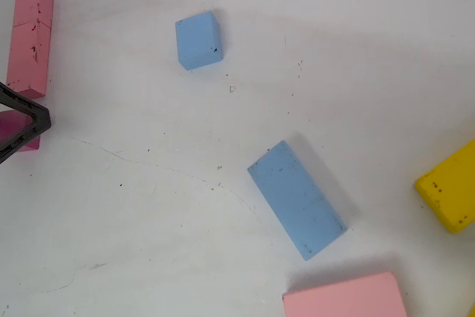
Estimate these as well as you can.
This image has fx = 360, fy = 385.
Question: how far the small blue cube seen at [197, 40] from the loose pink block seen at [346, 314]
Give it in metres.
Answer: 0.186 m.

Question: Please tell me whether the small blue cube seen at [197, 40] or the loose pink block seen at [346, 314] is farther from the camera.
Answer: The small blue cube.

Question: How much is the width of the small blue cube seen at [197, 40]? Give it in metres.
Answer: 0.033 m.

